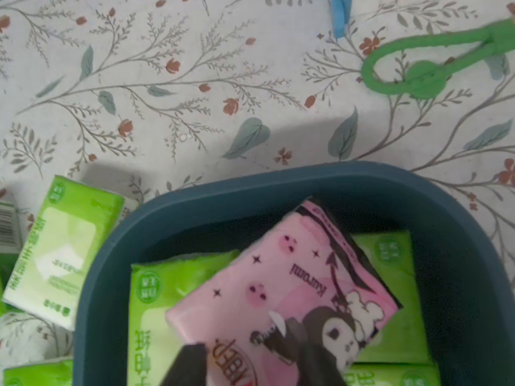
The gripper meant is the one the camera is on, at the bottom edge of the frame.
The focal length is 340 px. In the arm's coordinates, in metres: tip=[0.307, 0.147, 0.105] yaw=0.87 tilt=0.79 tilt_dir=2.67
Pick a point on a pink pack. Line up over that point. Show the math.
Pink pack: at (304, 285)
Where the gripper would land: (260, 358)
Offset right in the image ≈ 0.014 m
Offset up in the image ≈ 0.021 m
Image right, in the arm's axes = (cos(yaw), sin(yaw)) = (cos(0.87), sin(0.87)) = (0.645, 0.764)
Image up, in the arm's axes = (-sin(yaw), cos(yaw)) = (-0.764, 0.645)
Move = offset right × image right + offset up × image up = 0.014 × (0.645, 0.764) + 0.021 × (-0.764, 0.645) = (-0.007, 0.024) m
New position = tip + move = (0.307, 0.147) + (-0.007, 0.024) = (0.300, 0.171) m
Distance to move = √((-0.007)² + 0.024²) = 0.025 m
Lined up before moving (within 0.02 m)? 0.025 ≥ 0.02, so no
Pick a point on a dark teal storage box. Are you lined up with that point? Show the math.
Dark teal storage box: at (217, 216)
Where the gripper would land: (260, 358)
Offset right in the image ≈ -0.030 m
Offset up in the image ≈ 0.051 m
Image right, in the arm's axes = (cos(yaw), sin(yaw)) = (cos(0.87), sin(0.87)) = (0.645, 0.764)
Image up, in the arm's axes = (-sin(yaw), cos(yaw)) = (-0.764, 0.645)
Move = offset right × image right + offset up × image up = -0.030 × (0.645, 0.764) + 0.051 × (-0.764, 0.645) = (-0.058, 0.010) m
New position = tip + move = (0.307, 0.147) + (-0.058, 0.010) = (0.249, 0.157) m
Distance to move = √((-0.058)² + 0.010²) = 0.059 m
Lined up (within 0.02 m)? 0.059 ≥ 0.02, so no
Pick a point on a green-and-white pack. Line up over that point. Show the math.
Green-and-white pack: at (81, 212)
Where the gripper would land: (260, 358)
Offset right in the image ≈ -0.117 m
Offset up in the image ≈ 0.058 m
Image right, in the arm's axes = (cos(yaw), sin(yaw)) = (cos(0.87), sin(0.87)) = (0.645, 0.764)
Image up, in the arm's axes = (-sin(yaw), cos(yaw)) = (-0.764, 0.645)
Move = offset right × image right + offset up × image up = -0.117 × (0.645, 0.764) + 0.058 × (-0.764, 0.645) = (-0.120, -0.052) m
New position = tip + move = (0.307, 0.147) + (-0.120, -0.052) = (0.187, 0.095) m
Distance to move = √((-0.120)² + (-0.052)²) = 0.131 m
Lined up before moving (within 0.02 m)? 0.131 ≥ 0.02, so no
